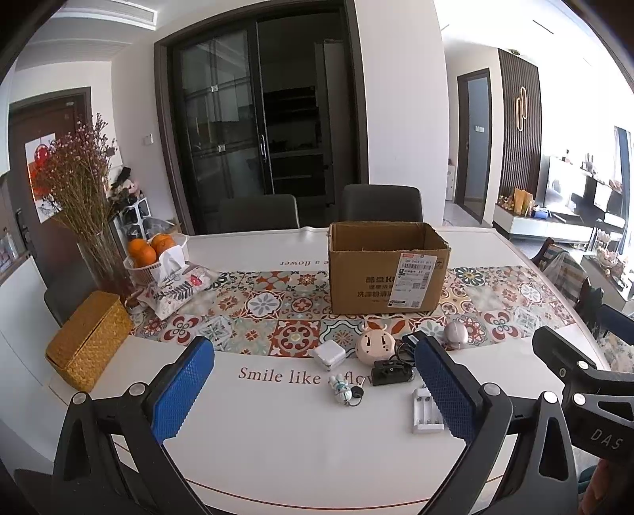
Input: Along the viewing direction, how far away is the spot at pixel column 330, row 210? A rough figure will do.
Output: 7 ft
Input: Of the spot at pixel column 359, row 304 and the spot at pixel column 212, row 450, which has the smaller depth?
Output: the spot at pixel column 212, row 450
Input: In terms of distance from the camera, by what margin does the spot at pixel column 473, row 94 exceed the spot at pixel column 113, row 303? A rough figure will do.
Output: 6 ft
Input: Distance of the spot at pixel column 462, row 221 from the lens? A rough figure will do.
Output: 9 ft
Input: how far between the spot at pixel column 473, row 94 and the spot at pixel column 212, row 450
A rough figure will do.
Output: 15 ft
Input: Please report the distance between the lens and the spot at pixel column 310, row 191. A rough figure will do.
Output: 10 ft
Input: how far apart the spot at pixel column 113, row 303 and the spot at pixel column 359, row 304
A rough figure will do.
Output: 2 ft
